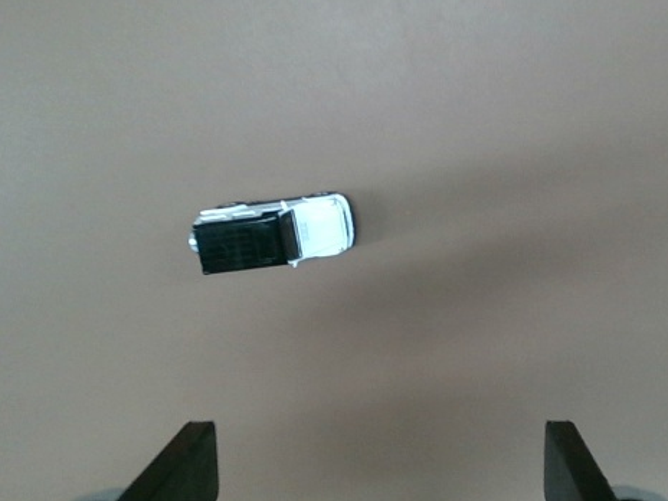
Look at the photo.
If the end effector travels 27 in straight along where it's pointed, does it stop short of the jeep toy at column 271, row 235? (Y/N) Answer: N
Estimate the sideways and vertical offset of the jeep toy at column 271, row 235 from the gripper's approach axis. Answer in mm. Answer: 107 left, 27 up
